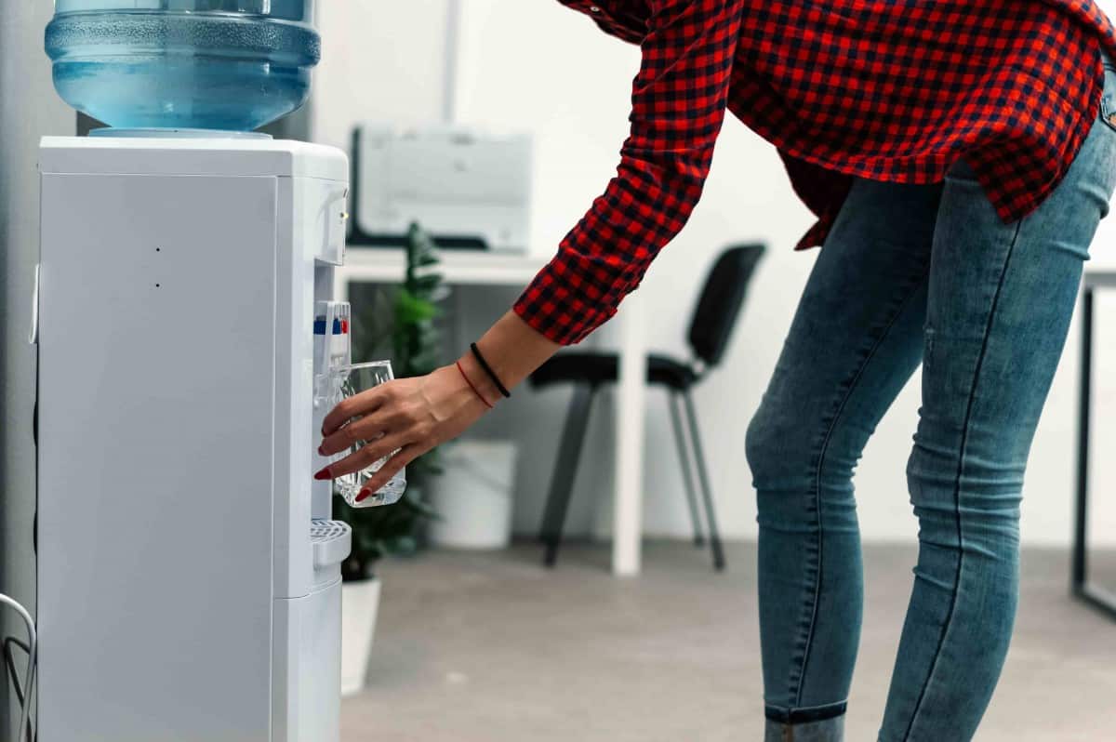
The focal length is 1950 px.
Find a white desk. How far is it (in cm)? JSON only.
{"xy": [627, 370], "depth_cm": 368.6}
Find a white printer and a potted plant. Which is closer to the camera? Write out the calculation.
White printer: at (441, 186), depth: about 380.5 cm
Potted plant: at (411, 509), depth: about 289.3 cm
Depths: 289.3 < 380.5
Closer to the camera: potted plant
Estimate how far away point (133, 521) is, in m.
1.976
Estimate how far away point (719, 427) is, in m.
4.123
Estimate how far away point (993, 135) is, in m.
1.859
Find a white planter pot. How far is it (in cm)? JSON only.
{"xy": [357, 631], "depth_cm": 283.1}
